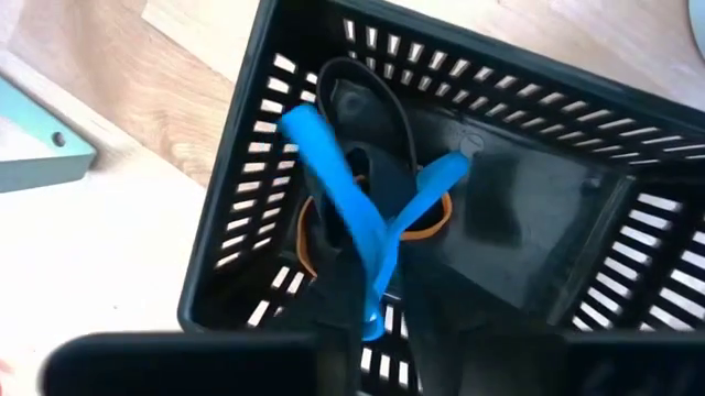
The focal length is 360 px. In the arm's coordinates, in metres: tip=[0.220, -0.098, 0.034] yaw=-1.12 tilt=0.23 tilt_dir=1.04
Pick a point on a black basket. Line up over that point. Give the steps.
Black basket: at (576, 237)
Spot straight below the gripper: (385, 256)
Offset right in the picture ≈ 0.077 m
Offset up in the picture ≈ -0.005 m, after correcting for the viewing angle (in raw pixels, the point is above the landing spot)
Picture right, in the arm's axes = (cos(yaw), sin(yaw)) = (cos(-1.12), sin(-1.12)) = (0.436, -0.900)
Picture up, in the arm's axes = (-sin(yaw), cos(yaw)) = (0.900, 0.436)
Move = offset right × picture right + offset up × picture up = 0.077 × (0.436, -0.900) + (-0.005) × (0.900, 0.436) = (0.029, -0.071) m
New position = tip + move = (0.220, -0.098) + (0.029, -0.071) = (0.249, -0.169) m
Length of the move = √(0.029² + (-0.071)²) = 0.077 m
Lined up before the move (within 0.02 m)? 0.077 ≥ 0.02, so no
